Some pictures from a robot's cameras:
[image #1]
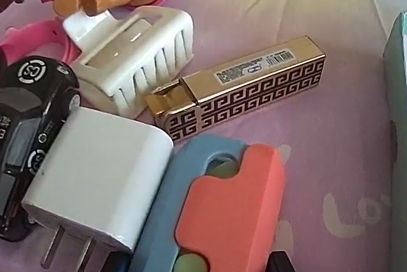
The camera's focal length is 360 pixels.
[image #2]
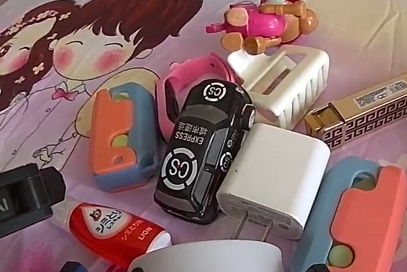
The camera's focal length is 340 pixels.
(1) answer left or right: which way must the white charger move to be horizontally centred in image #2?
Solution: left
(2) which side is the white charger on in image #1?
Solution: left
